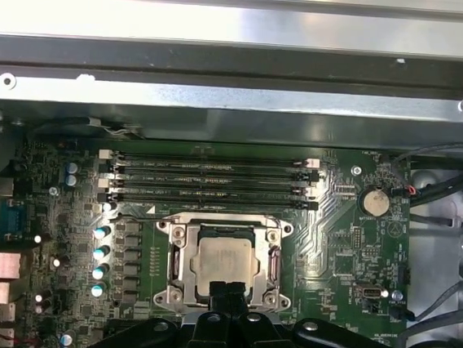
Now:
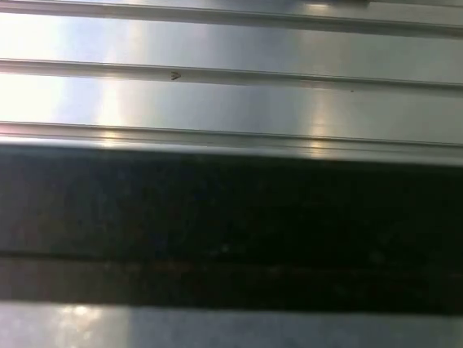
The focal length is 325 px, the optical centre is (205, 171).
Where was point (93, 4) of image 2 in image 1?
out of view
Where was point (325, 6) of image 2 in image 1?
out of view
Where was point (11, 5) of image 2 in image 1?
out of view
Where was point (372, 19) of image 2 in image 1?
[360, 4]
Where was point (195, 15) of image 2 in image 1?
[225, 0]
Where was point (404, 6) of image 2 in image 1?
out of view
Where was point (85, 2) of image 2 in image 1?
out of view
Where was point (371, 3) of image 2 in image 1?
out of view
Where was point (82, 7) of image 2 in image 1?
out of view
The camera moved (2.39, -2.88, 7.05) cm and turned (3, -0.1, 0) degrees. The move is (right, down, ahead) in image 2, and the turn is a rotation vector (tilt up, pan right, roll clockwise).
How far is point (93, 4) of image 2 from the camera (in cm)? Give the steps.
In image 1: out of view, so can't triangulate
Depth by eye: about 20.6 cm
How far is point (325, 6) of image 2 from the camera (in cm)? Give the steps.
In image 1: out of view, so can't triangulate
Depth by eye: about 21.0 cm
